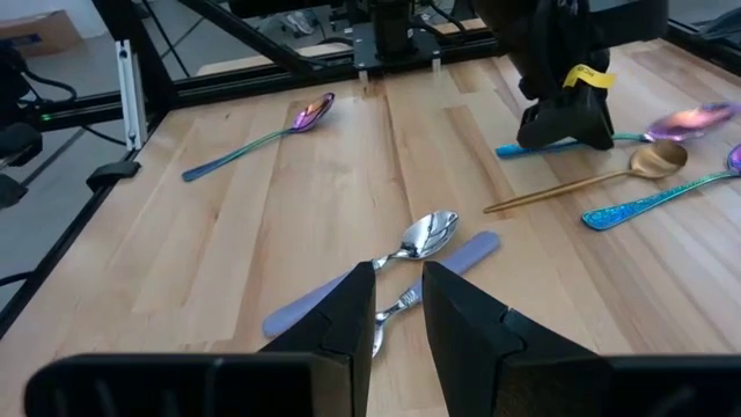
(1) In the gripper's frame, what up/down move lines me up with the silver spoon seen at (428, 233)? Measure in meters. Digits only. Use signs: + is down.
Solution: +0.06
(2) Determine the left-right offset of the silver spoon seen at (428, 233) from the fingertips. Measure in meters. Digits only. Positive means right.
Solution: +0.04
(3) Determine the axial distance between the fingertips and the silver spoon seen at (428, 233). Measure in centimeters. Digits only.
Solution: 17
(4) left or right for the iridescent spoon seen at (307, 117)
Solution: left
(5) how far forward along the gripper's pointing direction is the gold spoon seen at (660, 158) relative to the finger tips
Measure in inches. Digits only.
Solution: 9
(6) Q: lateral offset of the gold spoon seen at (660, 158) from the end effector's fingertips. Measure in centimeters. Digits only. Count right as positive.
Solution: +24
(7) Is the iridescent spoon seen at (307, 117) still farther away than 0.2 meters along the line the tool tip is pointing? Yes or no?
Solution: yes
